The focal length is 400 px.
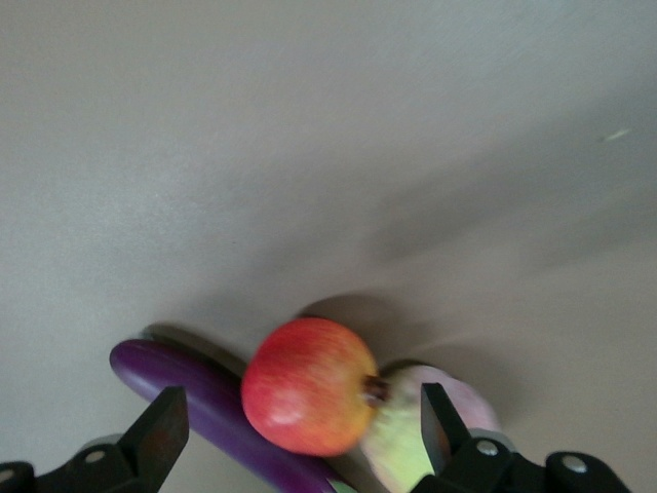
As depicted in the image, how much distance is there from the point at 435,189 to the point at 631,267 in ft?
0.374

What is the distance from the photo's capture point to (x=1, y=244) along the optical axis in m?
0.273

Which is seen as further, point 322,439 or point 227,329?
point 227,329

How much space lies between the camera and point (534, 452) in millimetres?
262

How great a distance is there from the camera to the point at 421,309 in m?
0.240

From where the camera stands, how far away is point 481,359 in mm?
245

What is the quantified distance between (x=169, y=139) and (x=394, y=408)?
0.668 feet

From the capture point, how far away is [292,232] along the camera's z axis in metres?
0.237

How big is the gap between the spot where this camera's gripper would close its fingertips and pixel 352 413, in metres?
0.060

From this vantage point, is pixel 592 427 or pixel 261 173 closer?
pixel 261 173

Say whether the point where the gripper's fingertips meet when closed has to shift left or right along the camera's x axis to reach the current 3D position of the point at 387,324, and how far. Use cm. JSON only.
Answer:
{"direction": "right", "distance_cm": 4.6}

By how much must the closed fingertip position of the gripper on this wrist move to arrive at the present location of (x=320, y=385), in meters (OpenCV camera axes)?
(0.006, 0.012, 0.043)

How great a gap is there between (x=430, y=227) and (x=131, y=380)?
0.210 meters

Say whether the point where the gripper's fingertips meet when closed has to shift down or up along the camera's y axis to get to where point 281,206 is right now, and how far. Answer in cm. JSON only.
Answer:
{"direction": "up", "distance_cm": 8.4}

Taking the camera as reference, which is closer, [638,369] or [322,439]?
[322,439]

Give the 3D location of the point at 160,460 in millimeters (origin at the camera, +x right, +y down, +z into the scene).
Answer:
(-54, 68, 125)

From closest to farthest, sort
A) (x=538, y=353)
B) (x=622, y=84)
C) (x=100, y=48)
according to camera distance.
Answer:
(x=622, y=84) < (x=100, y=48) < (x=538, y=353)

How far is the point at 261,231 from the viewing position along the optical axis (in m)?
0.240

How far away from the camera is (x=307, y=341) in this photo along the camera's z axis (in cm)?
21.7

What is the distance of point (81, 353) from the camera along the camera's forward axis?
0.969 feet

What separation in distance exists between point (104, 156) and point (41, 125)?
0.042 meters

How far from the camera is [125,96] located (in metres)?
0.224

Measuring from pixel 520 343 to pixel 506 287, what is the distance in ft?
0.128

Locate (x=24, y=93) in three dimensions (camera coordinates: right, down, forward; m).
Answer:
(-0.182, -0.091, 0.233)

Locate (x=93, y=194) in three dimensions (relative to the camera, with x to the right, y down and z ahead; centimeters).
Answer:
(-15.0, -3.4, 24.9)

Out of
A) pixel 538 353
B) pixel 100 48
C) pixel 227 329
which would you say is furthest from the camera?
pixel 227 329

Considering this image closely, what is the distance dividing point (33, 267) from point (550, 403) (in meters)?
0.358
